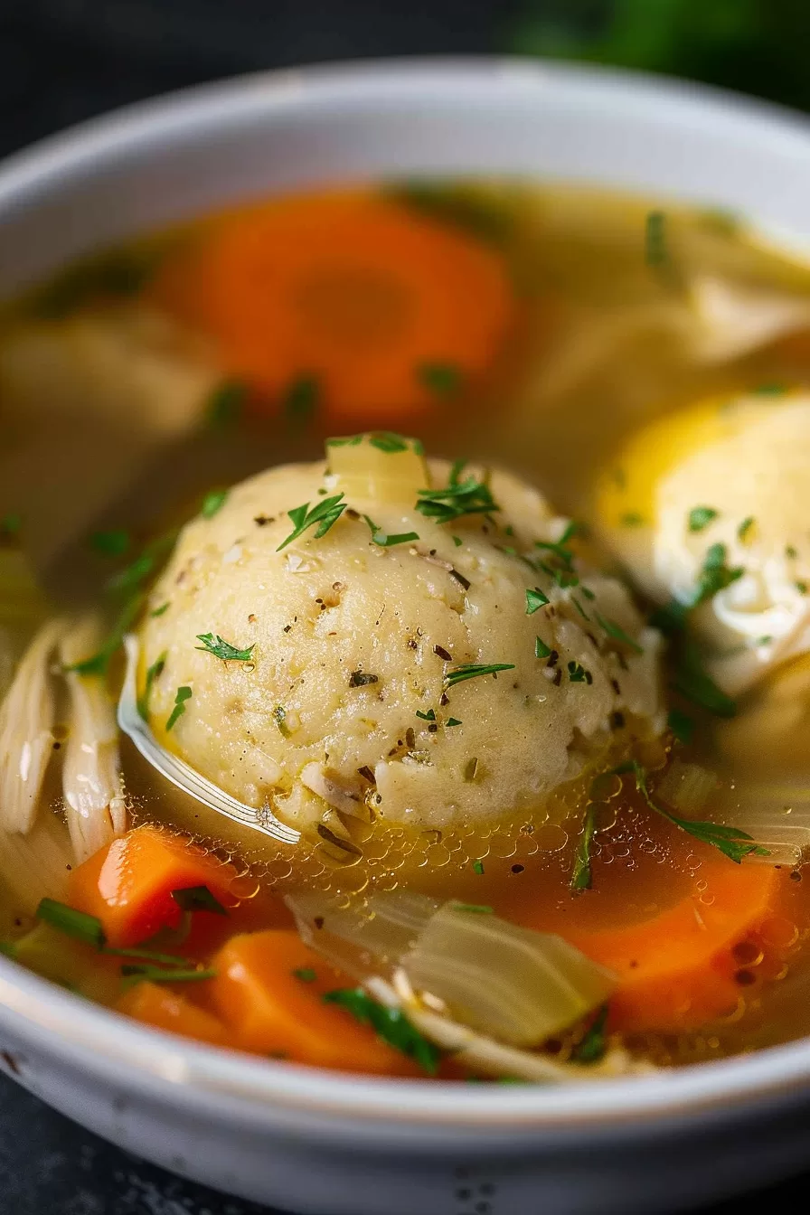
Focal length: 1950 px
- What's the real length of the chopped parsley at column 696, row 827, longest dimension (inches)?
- Around 0.6 inches long.
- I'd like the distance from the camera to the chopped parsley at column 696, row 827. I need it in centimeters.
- 17.3 centimeters or so.
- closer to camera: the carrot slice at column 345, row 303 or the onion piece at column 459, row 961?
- The onion piece, by the look of it.
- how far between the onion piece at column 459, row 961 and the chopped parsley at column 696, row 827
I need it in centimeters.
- It comes to 2.7 centimeters.
